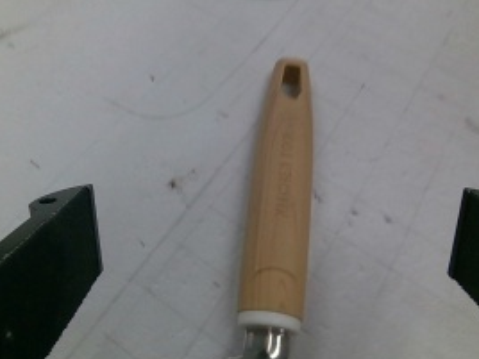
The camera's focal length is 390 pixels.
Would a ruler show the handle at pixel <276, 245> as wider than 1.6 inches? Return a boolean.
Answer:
false
